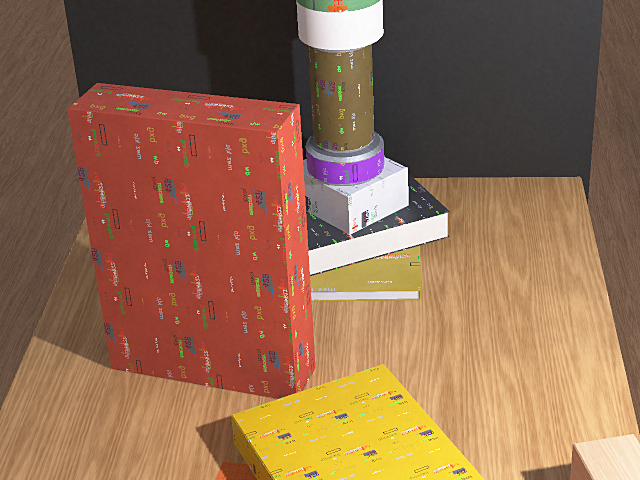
Q: How far into the scene is the can at (x=345, y=163), counting from the camera, in centimeters?
A: About 131.6cm.
Q: Give me the range from the camera to the point at (x=588, y=287). Measure in centimeters.
A: About 131.9cm.
Q: Tell me the distance between the can at (x=345, y=163) and the box at (x=198, y=235). Measure in centimeters.
A: About 25.7cm.
